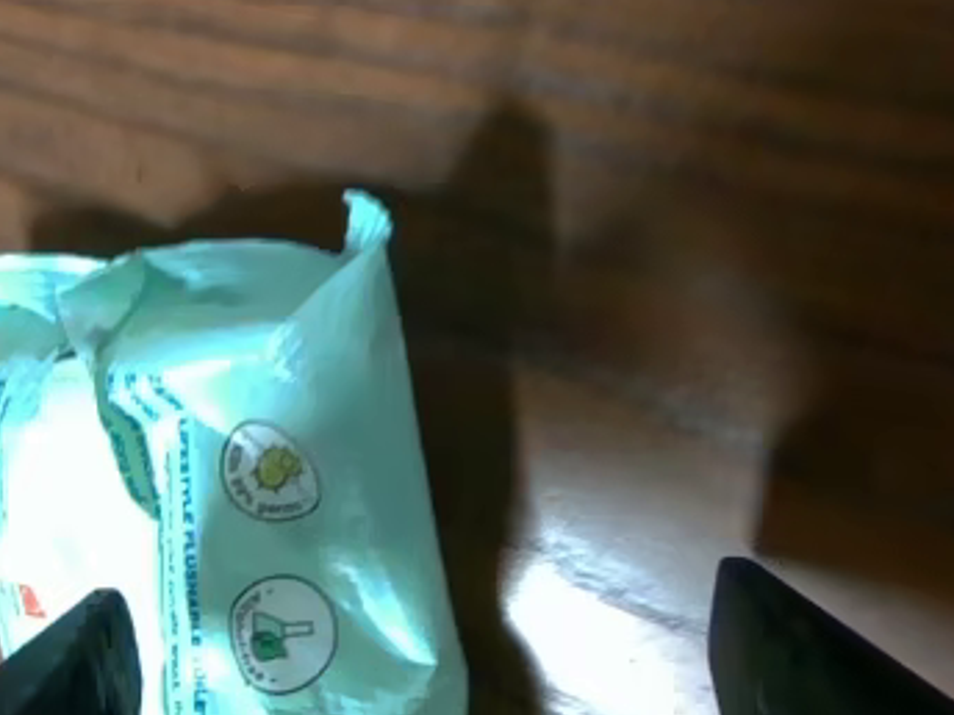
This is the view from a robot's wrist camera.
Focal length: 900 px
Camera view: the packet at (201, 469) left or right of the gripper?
left
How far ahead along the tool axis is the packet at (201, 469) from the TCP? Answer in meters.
0.008
